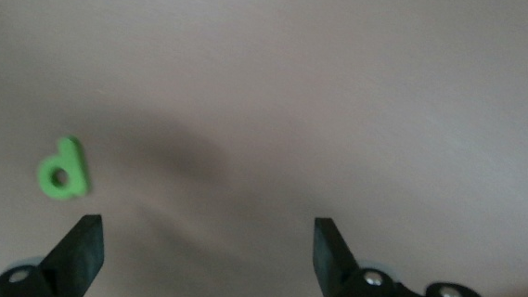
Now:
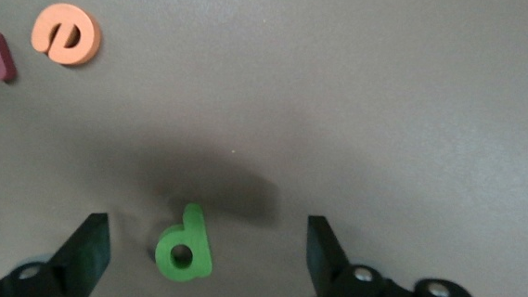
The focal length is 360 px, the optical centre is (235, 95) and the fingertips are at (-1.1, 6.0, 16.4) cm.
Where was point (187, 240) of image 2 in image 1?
[63, 164]
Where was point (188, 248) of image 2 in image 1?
[65, 171]
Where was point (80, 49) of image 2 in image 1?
out of view
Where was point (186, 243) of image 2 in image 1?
[63, 167]
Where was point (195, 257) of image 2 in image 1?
[69, 177]
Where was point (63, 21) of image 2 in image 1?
out of view
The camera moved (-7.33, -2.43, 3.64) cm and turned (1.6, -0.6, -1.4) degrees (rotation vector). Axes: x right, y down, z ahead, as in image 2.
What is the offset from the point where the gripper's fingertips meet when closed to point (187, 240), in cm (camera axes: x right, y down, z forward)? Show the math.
Match in image 1: (63, 164)
Lens distortion: small
With the camera's turn undone = (63, 164) rotated by (-1.6, 0.6, 1.4) degrees = (65, 170)
Shift in x = 65 - 187 = -122 px
Pixels from centre = 65 - 235 = -170 px
Depth = (focal length * move right - pixels from centre * move ahead) / shift = (360 * (-7.33) - (-170) * 3.64) / (-122) = (-2638.8 - (-618.8)) / (-122) = -2020 / (-122) = 16.6 cm
Right of the camera = (x - centre x) * depth / focal length = (187 - 235) * 16.6 / 360 = -2.2 cm
Down from the camera = (y - centre y) * depth / focal length = (240 - 95) * 16.6 / 360 = 6.7 cm
From the fingertips = (right, down, depth) - fingertips = (-2.2, 6.7, 16.6) - (-1.1, 6.0, 16.4) = (-1.1, 0.7, 0.2) cm
Is that point where the fingertips would close? yes
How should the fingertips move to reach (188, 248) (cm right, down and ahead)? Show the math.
Match in image 1: (65, 171)
Lens distortion: small
With the camera's turn undone = (65, 171) rotated by (-1.6, 0.6, 1.4) degrees = (67, 177)
Shift in x = 67 - 188 = -121 px
Pixels from centre = 67 - 235 = -168 px
Depth = (focal length * move right - pixels from centre * move ahead) / shift = (360 * (-7.33) - (-168) * 3.64) / (-121) = (-2638.8 - (-611.52)) / (-121) = -2027.28 / (-121) = 16.8 cm
Right of the camera = (x - centre x) * depth / focal length = (188 - 235) * 16.8 / 360 = -2.2 cm
Down from the camera = (y - centre y) * depth / focal length = (248 - 95) * 16.8 / 360 = 7.1 cm
From the fingertips = (right, down, depth) - fingertips = (-2.2, 7.1, 16.8) - (-1.1, 6.0, 16.4) = (-1.1, 1.1, 0.4) cm
Is that point where the fingertips would close? maybe
